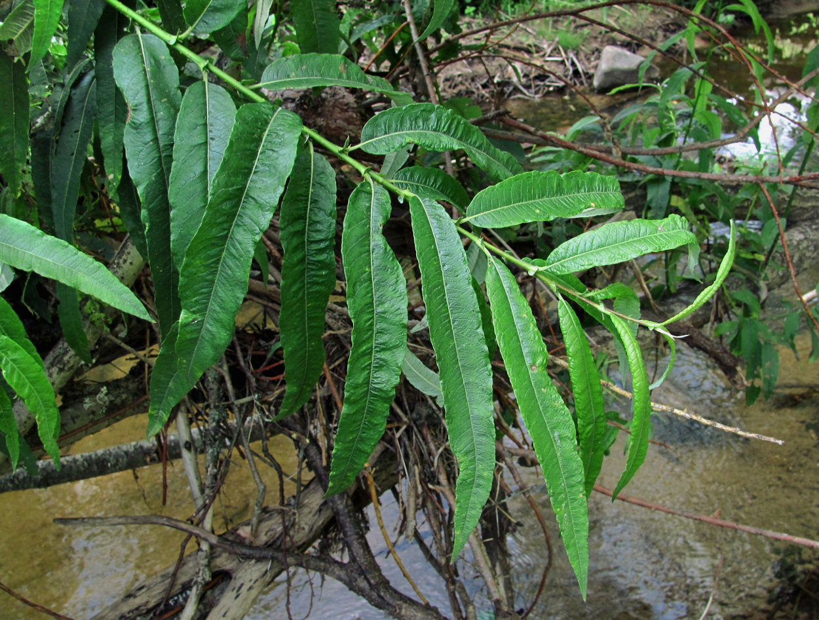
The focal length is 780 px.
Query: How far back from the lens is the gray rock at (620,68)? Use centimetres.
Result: roughly 290.6 cm
